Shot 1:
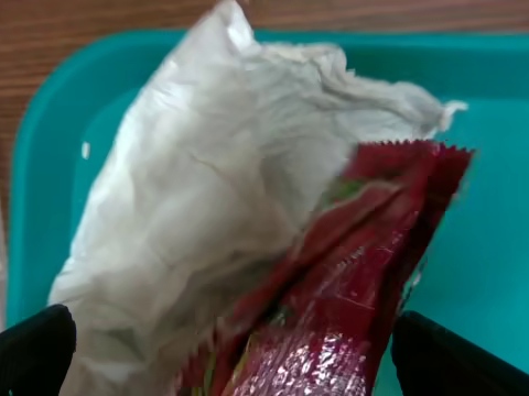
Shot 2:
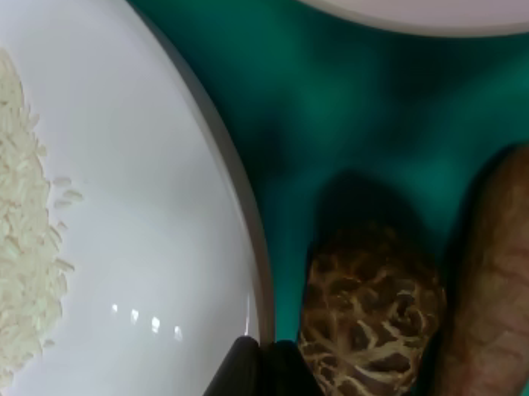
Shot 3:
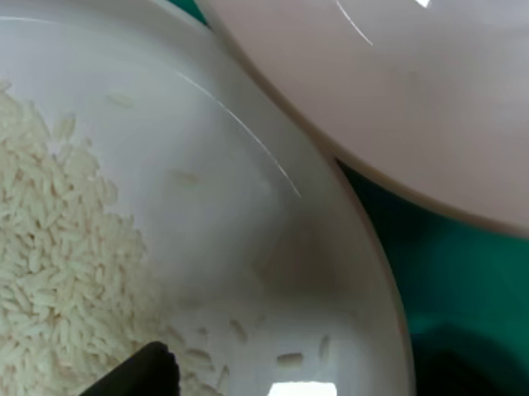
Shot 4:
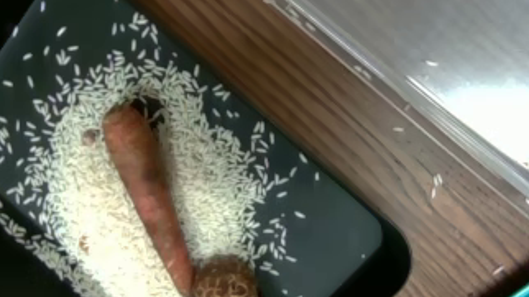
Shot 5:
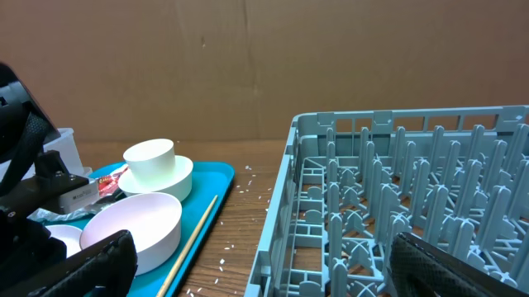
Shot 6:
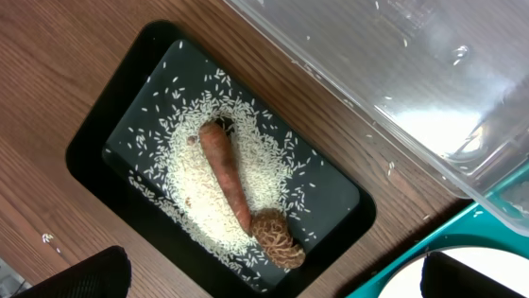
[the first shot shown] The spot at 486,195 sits 12.0 cm from the camera.
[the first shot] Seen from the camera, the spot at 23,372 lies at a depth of 7.0 cm.
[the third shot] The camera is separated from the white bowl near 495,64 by 9.4 cm.
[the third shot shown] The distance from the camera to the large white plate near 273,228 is 10.3 cm.
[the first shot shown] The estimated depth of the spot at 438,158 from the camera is 8.1 cm.
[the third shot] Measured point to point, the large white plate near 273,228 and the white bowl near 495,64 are 5.6 cm apart.
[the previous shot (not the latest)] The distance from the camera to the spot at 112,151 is 67.1 cm.
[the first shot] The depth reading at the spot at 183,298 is 11.4 cm.
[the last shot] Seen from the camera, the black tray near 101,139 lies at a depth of 33.7 cm.
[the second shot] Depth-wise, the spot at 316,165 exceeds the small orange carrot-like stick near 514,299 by 2.7 cm.
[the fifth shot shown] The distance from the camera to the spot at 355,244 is 28.8 cm.
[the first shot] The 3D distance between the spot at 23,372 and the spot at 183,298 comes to 5.0 cm.
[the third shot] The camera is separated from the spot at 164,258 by 10.9 cm.
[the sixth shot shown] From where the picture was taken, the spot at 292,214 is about 32.0 cm away.
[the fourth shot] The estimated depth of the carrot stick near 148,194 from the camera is 29.9 cm.
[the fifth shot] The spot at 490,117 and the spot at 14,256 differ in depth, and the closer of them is the spot at 14,256.
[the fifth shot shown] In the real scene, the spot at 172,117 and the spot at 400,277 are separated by 64.7 cm, point to point.
